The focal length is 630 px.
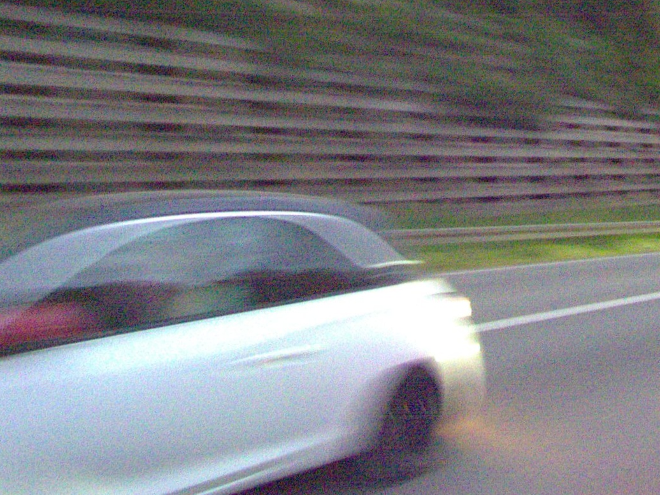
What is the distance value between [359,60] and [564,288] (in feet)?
32.0

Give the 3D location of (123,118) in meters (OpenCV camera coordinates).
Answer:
(-4.13, -2.55, 13.56)

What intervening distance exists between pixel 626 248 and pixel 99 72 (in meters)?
12.7

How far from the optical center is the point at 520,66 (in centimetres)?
2012

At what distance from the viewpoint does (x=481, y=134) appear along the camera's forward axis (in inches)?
743

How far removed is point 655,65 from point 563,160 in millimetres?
7840

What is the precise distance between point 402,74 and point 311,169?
410cm

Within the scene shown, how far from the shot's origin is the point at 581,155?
21352mm

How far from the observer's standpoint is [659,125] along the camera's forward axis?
79.3 ft

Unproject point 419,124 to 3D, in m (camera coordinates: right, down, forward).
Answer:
(2.52, -3.32, 17.50)

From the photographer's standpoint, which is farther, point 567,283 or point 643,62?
point 643,62

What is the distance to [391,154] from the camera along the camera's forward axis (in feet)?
55.6

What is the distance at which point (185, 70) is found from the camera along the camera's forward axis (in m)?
14.6

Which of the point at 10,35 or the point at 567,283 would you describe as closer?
the point at 567,283

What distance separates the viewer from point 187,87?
1427cm

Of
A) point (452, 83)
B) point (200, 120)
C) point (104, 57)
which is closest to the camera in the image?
point (104, 57)

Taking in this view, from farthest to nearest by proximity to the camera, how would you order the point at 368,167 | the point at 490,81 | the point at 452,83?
the point at 490,81
the point at 452,83
the point at 368,167

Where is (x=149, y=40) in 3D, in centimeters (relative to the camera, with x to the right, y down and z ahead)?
(-378, -424, 1393)

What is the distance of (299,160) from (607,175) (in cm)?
1314

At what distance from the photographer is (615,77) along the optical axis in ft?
76.6

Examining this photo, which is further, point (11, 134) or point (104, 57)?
point (104, 57)

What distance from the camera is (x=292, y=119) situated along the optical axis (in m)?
15.5

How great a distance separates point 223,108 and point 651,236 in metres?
11.7
